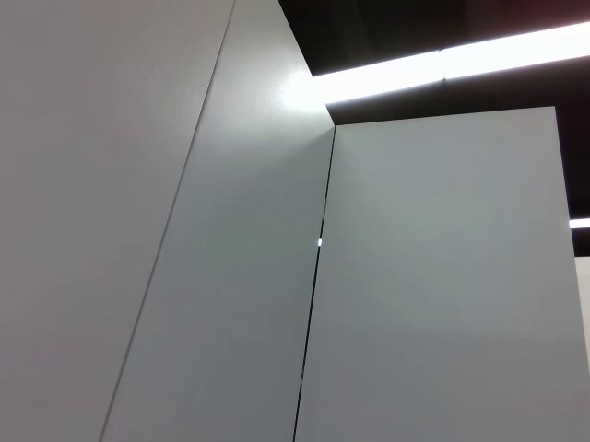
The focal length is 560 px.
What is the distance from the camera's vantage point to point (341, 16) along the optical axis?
3.053 meters

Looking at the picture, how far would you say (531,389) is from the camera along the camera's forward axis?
34.32 inches

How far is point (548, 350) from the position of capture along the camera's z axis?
890 mm

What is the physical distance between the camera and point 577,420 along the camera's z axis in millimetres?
829

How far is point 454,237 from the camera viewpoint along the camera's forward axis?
3.404 ft

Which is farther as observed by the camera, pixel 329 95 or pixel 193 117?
pixel 329 95

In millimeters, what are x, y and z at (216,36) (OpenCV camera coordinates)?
(-93, -241, 725)

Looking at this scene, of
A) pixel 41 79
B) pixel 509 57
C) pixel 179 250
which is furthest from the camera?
pixel 509 57

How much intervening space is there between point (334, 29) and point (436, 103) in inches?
30.96

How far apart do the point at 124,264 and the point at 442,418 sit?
0.602 m

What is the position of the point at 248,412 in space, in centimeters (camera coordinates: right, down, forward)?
(-5.7, 26.7, 79.6)

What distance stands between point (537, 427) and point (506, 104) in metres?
2.765

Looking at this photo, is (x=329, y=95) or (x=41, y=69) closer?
(x=41, y=69)

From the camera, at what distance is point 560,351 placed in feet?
2.895

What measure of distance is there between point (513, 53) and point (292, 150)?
1946 mm

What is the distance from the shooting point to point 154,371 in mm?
583

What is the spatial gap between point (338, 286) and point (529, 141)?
0.454m

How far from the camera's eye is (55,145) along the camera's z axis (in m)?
0.463

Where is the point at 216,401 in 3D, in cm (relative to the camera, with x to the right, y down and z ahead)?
(-9.1, 22.3, 70.4)

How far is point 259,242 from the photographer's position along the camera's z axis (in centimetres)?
84.5

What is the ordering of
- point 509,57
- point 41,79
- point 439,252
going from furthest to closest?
point 509,57 > point 439,252 > point 41,79

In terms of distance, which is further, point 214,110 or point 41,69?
point 214,110

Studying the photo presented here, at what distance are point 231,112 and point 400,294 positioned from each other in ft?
1.565
